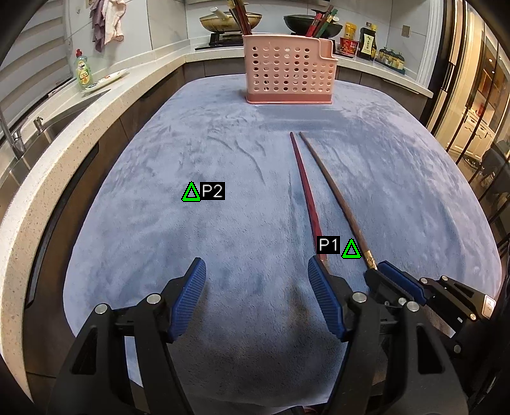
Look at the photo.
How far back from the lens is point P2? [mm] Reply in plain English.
Looking through the camera, point P2 is about 211mm away.
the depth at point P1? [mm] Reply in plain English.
The distance from the camera to point P1 is 166mm.
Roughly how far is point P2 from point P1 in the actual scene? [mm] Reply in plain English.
A straight line from point P2 to point P1 would be 177mm long.
